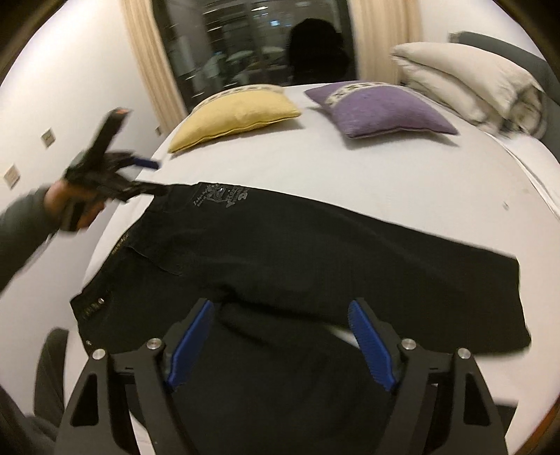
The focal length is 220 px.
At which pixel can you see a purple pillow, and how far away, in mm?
(378,109), 463 mm

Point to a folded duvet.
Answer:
(469,81)

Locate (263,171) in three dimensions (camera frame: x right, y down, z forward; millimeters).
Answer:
(-37, -163, 474)

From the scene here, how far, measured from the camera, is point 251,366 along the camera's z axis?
0.711 ft

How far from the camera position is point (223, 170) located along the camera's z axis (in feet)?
1.67

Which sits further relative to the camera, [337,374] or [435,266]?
[435,266]

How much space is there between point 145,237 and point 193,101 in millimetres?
2728

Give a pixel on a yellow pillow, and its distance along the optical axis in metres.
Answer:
(238, 112), 0.582 metres

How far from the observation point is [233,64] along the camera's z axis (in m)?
2.05

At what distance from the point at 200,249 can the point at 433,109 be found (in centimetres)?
75.3

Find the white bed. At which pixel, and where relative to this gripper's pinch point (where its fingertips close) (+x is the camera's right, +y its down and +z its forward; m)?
(385, 175), offset (0.226, -0.182, 0.280)

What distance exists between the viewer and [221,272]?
0.957 feet

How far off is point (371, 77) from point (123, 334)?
2.69m

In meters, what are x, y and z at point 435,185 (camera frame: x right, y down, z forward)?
(0.345, -0.128, 0.374)

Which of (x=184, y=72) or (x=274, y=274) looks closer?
(x=274, y=274)

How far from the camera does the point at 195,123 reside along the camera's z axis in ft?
1.96

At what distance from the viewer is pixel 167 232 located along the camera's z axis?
358 millimetres

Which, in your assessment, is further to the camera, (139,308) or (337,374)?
(139,308)

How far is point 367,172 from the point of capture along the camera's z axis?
423 mm

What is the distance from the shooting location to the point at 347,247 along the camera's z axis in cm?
29.3

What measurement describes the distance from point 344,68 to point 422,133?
153.3cm
